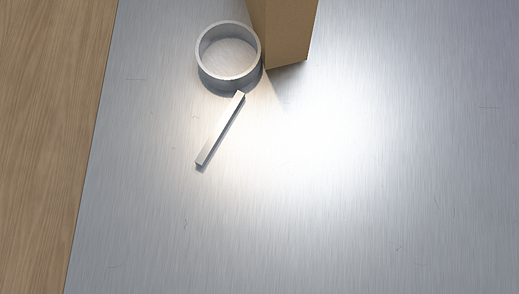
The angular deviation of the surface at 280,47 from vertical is 0 degrees.
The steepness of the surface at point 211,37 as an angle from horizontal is 89 degrees.
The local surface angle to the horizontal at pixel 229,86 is 89 degrees.
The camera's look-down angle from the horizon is 74 degrees.
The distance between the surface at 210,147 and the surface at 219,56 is 102 mm.
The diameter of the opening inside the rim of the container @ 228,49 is 59 mm.
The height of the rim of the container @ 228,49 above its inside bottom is 24 mm.
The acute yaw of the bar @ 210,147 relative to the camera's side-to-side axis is 61 degrees.
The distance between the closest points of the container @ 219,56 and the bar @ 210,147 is 5 mm.
